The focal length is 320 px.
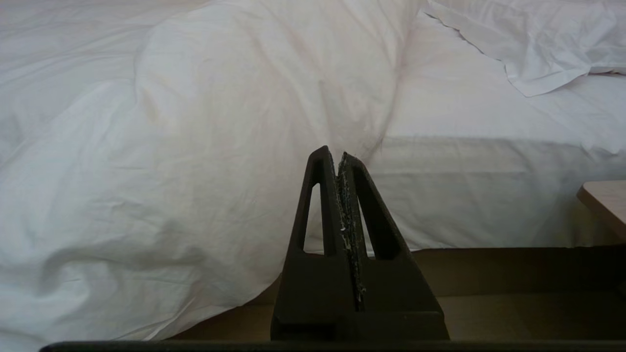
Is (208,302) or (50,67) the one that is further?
(50,67)

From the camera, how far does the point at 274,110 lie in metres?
0.357

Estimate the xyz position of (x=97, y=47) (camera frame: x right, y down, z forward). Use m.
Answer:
(-0.416, -0.253, 0.604)

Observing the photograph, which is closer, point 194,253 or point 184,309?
point 194,253

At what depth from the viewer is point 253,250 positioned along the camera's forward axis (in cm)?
35.9

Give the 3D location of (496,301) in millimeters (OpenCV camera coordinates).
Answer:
(493, 330, 846)

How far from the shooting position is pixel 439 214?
521mm

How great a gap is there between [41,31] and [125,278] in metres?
0.767

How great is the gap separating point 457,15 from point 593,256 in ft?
2.278

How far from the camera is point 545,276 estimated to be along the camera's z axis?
0.812m

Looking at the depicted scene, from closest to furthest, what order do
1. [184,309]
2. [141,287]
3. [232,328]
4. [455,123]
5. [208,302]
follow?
1. [141,287]
2. [184,309]
3. [208,302]
4. [455,123]
5. [232,328]

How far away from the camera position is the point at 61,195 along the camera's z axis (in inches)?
10.02

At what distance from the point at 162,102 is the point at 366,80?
27.3 centimetres

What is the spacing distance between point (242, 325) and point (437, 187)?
2.041ft

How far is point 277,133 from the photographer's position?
353 millimetres

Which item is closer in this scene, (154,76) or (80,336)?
(80,336)

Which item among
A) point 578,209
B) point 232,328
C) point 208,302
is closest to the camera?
point 208,302

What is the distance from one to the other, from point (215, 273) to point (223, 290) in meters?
0.045

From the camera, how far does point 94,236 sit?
254mm

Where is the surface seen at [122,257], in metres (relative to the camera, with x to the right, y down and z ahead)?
(-0.165, 0.068, 0.273)

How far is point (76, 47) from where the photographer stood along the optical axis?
2.010 ft

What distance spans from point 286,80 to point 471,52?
0.509 m

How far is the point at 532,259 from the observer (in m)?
0.764
